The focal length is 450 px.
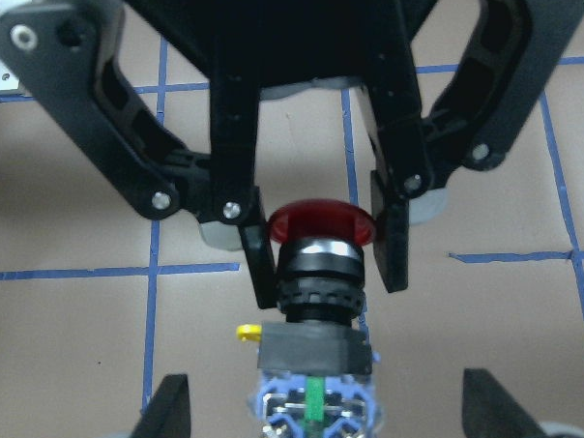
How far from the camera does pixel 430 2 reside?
0.115m

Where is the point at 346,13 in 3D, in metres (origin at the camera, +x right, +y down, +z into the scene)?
(0.014, -0.053, 0.114)

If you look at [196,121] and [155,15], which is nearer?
[155,15]

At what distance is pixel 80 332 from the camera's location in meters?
0.509

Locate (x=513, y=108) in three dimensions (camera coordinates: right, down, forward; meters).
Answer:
(0.065, -0.032, 0.130)

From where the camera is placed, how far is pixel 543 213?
0.503 metres

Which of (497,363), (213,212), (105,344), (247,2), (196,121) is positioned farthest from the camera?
(196,121)

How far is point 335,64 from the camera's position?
124 millimetres

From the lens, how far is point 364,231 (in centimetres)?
17.5

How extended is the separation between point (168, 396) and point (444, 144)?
114mm

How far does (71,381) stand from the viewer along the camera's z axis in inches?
19.47

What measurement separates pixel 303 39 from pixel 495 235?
1.472 feet

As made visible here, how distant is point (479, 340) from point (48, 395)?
47.1cm

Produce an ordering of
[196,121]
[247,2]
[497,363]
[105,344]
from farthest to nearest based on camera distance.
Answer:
[196,121], [105,344], [497,363], [247,2]

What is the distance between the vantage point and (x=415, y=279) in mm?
495

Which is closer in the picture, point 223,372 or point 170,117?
point 223,372

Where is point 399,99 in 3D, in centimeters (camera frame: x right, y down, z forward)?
(3.1, -3.4, 12.7)

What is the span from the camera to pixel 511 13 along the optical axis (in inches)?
4.76

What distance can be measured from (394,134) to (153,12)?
7.4cm

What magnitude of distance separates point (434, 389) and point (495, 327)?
93 millimetres

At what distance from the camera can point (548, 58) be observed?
0.395 feet

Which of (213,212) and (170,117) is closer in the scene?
(213,212)

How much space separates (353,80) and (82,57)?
7.1cm
